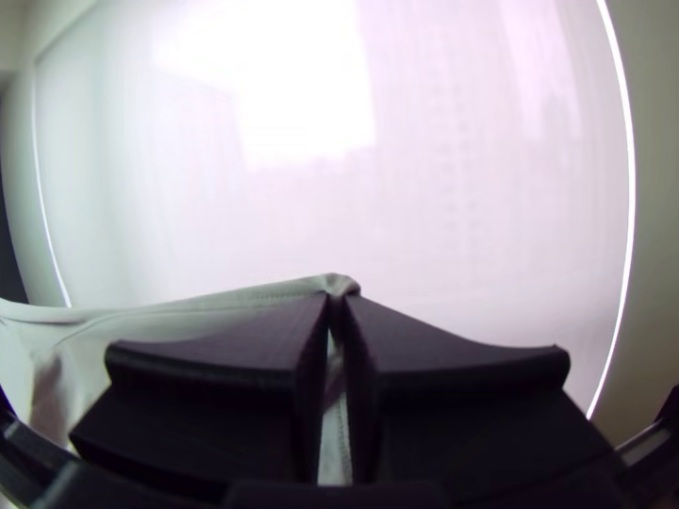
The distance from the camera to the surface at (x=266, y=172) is 66 cm.
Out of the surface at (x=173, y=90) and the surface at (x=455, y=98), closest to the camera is the surface at (x=455, y=98).
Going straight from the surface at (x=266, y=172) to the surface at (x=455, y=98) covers 42 cm.
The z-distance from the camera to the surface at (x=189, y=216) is 73 cm.
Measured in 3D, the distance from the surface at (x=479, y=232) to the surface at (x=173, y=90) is 77 cm.
